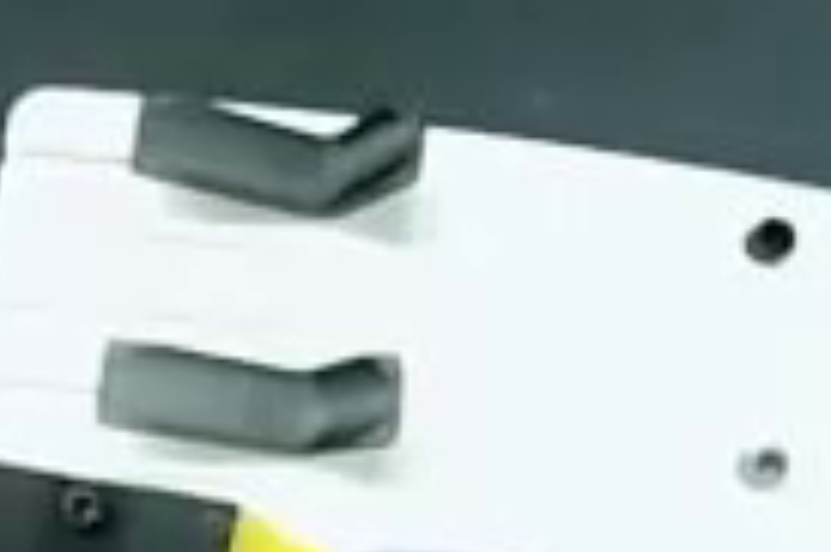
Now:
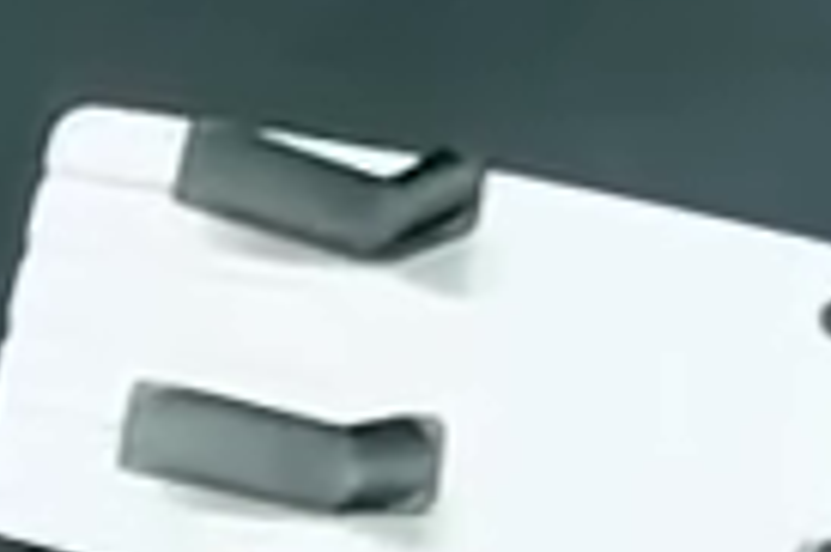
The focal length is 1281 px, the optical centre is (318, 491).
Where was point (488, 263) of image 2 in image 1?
[429, 213]
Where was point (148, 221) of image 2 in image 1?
[107, 192]
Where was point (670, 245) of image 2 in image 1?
[598, 186]
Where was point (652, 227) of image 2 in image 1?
[580, 170]
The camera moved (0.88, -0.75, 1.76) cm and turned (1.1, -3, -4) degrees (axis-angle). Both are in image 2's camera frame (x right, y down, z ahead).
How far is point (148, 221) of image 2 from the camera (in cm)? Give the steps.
Same point in image 1: (107, 192)
Lens distortion: too large to triangulate
Estimated depth: about 30.2 cm
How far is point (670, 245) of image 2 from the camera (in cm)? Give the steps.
Same point in image 1: (598, 186)
Lens distortion: too large to triangulate
Estimated depth: about 30.2 cm
